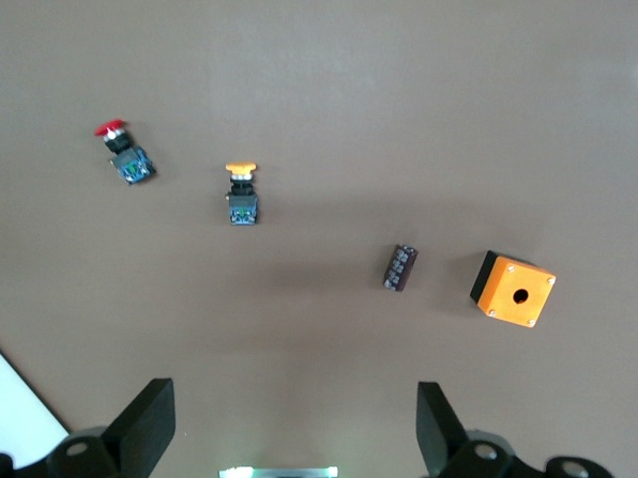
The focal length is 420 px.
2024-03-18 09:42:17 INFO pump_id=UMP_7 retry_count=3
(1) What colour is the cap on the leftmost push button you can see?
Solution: Red
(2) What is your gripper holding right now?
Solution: Nothing
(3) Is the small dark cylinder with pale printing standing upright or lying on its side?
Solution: Lying on its side
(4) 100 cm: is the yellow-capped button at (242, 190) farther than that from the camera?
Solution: no
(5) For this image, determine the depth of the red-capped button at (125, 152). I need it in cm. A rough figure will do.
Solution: 53 cm
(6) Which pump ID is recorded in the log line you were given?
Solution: UMP_7
